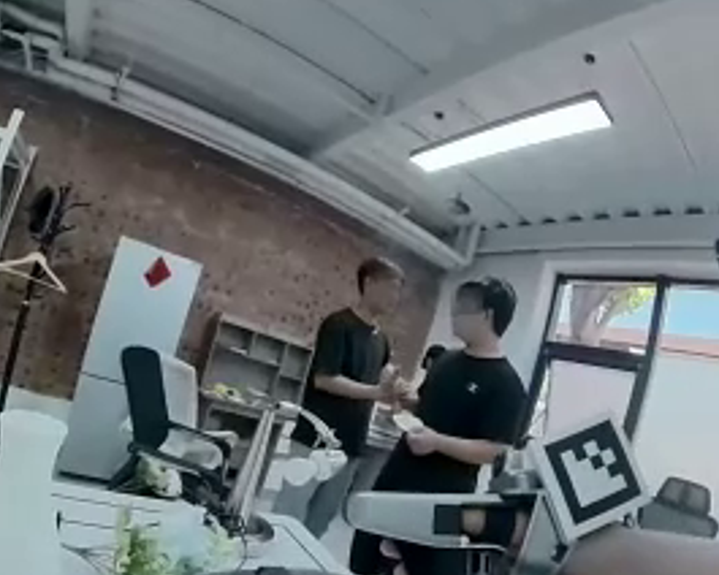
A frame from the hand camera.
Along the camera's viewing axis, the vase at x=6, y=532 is 0.21 m out.
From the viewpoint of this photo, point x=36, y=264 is 1.94 m away.
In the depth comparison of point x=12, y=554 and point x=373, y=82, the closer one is point x=12, y=554.
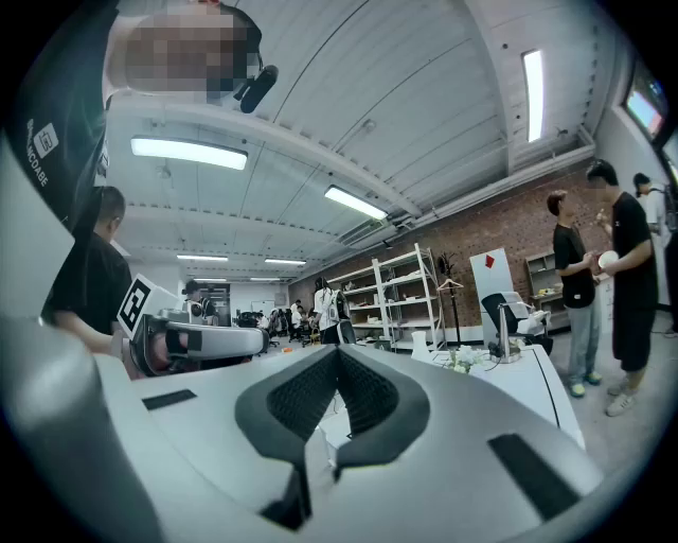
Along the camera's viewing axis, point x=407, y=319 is 3.28 m out.
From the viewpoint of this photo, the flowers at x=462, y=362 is 0.48 m away.
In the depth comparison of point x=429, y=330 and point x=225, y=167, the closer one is point x=225, y=167.
